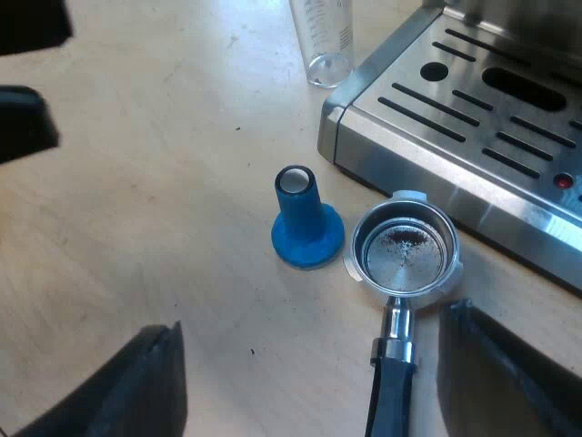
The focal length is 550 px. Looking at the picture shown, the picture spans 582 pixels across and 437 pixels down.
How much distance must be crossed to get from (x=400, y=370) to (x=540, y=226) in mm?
113

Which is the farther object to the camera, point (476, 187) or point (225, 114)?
point (225, 114)

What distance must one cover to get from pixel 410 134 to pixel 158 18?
0.321 metres

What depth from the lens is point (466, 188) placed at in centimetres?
33.4

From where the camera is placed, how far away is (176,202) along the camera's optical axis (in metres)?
0.426

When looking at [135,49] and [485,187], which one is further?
[135,49]

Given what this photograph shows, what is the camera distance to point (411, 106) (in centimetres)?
36.7

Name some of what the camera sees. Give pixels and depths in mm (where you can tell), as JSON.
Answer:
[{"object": "flared blue tamper", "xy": [305, 223], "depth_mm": 353}, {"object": "measuring glass", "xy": [326, 36]}, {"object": "round metal holder", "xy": [406, 255], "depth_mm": 322}]

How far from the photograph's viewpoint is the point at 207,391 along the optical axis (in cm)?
34.5

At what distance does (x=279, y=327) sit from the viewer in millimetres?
360

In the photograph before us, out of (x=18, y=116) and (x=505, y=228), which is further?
(x=505, y=228)

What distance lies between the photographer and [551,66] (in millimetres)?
368

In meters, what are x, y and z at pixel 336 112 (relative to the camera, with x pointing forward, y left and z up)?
(0.378, -0.025, 0.079)

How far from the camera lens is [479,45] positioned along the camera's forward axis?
39.3 centimetres

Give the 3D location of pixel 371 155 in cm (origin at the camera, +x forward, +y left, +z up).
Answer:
(37.0, -4.8, 4.9)

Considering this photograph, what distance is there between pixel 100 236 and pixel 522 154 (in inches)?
11.80

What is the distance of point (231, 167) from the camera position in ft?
1.433

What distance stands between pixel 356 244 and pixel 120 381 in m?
0.231
